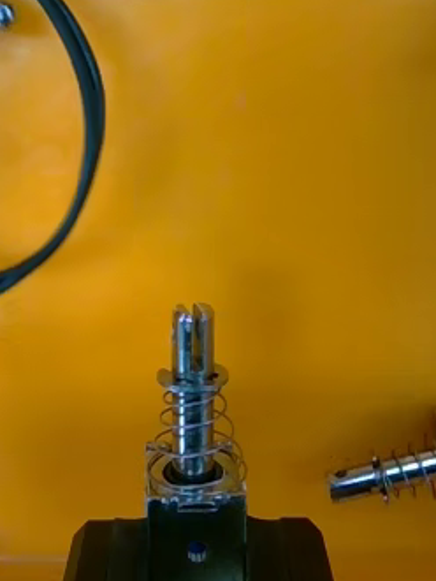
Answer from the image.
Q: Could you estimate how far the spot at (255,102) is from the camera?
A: 4.3 in
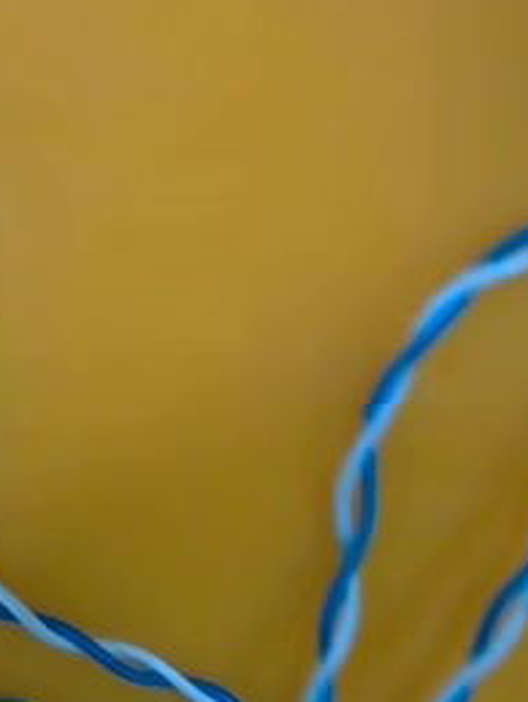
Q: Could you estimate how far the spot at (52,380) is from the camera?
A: 3.2 in
